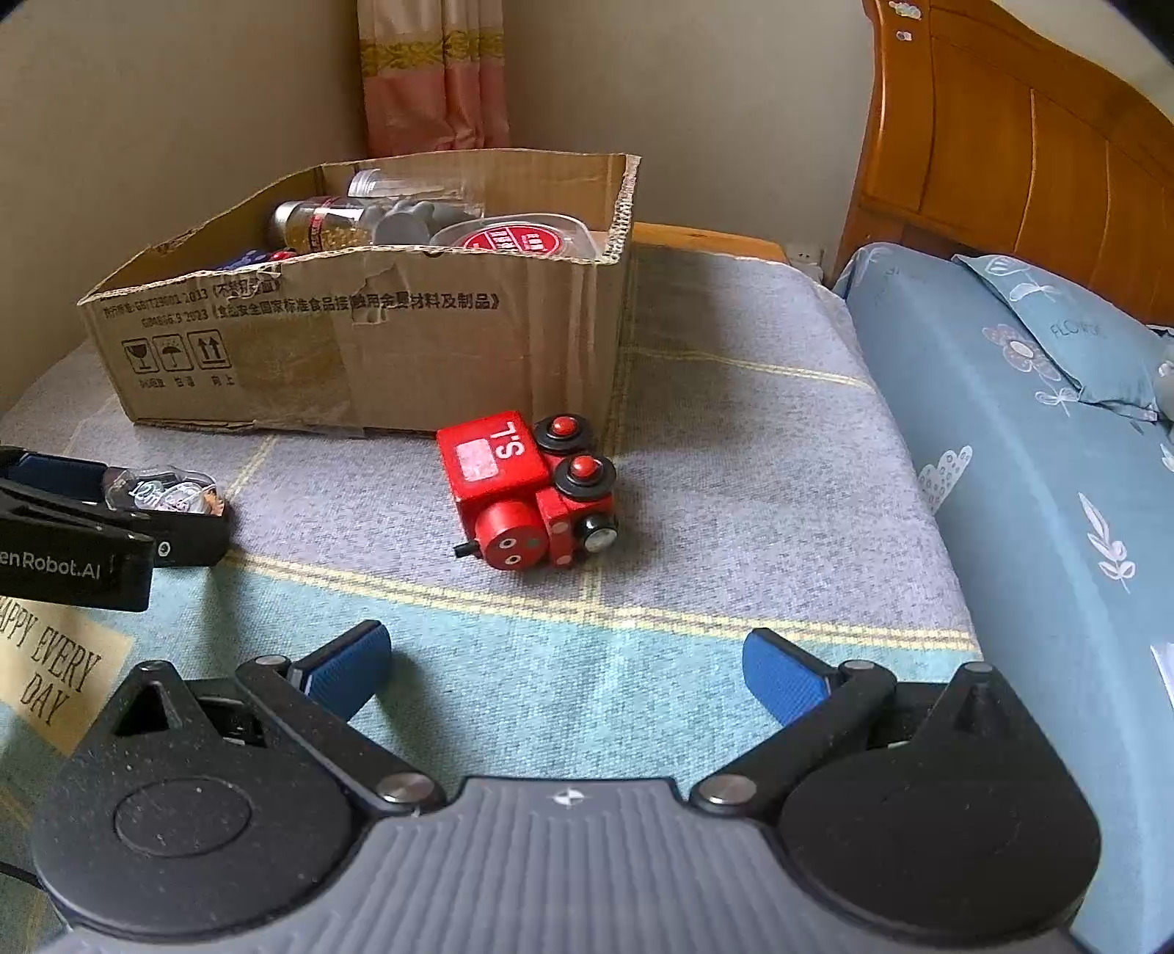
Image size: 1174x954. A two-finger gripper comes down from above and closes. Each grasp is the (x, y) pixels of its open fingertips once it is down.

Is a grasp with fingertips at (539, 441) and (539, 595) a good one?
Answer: No

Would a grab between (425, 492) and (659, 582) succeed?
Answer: No

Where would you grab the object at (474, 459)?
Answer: [[432, 546], [626, 514]]

